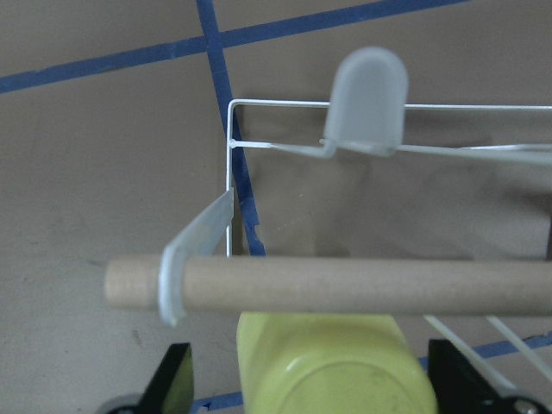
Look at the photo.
distance from camera to point [333, 332], in centimetres? Round it. Just the number.

12

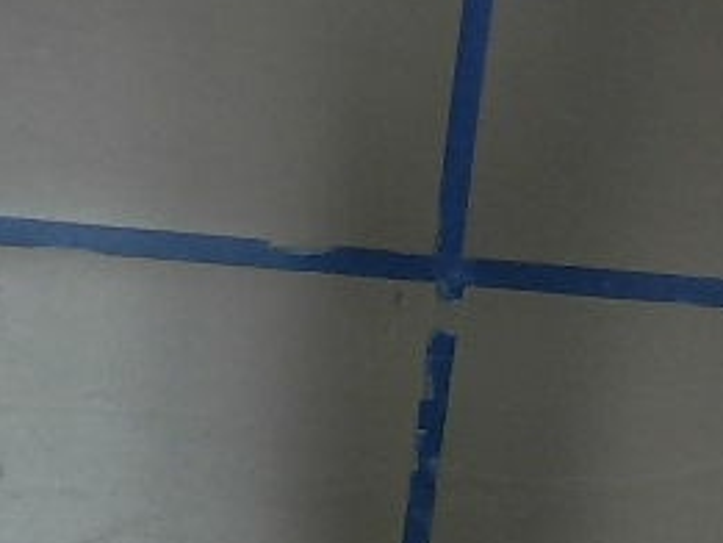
distance from camera to point [128, 325], in centimetres? Round it. Just the number.

45

